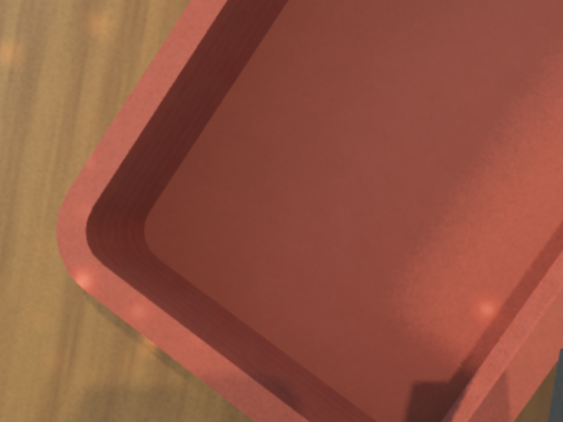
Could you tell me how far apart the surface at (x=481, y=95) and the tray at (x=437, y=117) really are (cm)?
1.1 centimeters
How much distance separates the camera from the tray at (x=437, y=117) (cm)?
16.6 centimeters
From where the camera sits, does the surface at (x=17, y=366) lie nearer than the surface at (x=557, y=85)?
no
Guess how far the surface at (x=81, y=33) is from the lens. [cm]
18.9 centimeters
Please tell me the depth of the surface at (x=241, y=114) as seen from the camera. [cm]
17.6 centimeters
